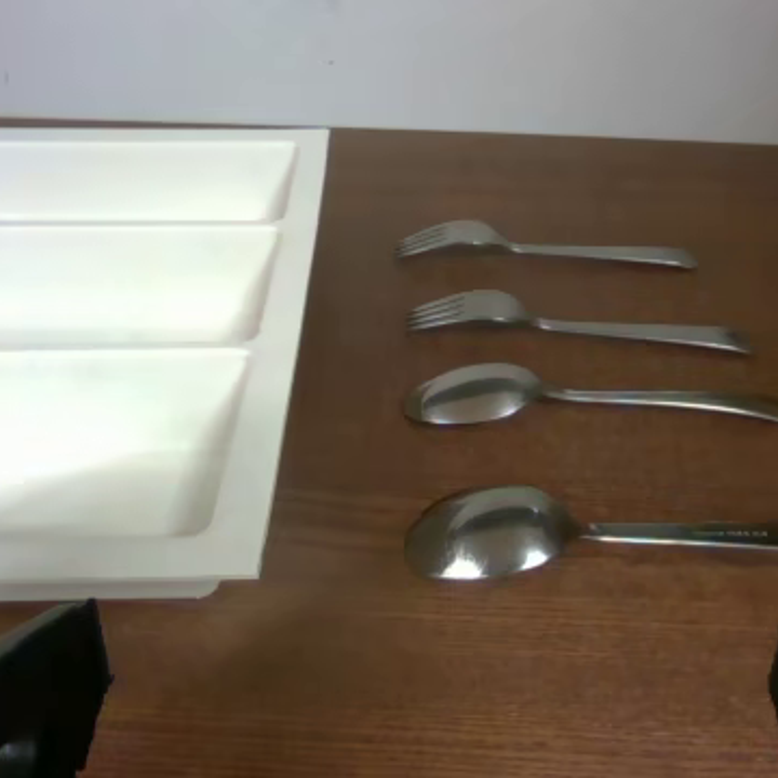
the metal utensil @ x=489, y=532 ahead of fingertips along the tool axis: 15.5 cm
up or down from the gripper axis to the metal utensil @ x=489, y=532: Down
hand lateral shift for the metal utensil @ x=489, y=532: Right: 2.1 cm
